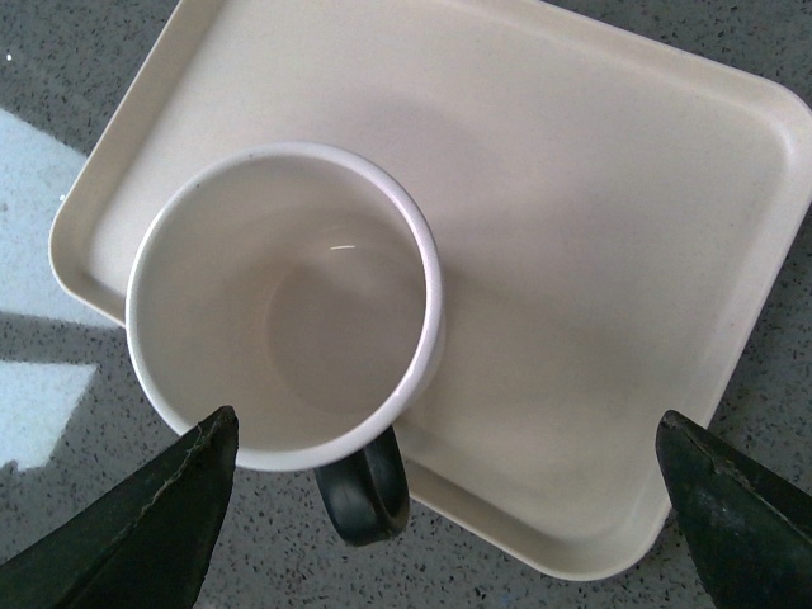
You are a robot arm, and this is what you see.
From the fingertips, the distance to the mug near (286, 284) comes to 15.0 centimeters.
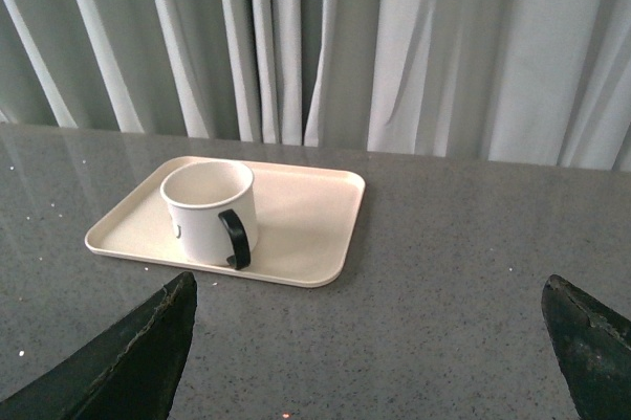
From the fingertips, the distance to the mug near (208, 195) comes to 41.4 centimeters.
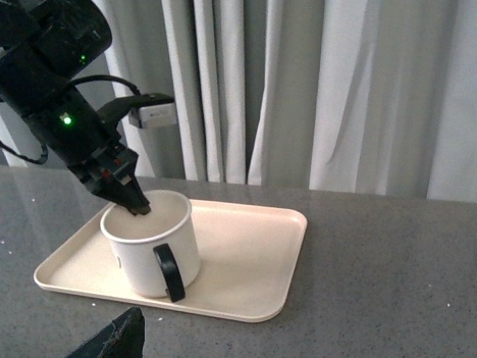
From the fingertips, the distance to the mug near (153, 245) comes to 32.9 centimeters.
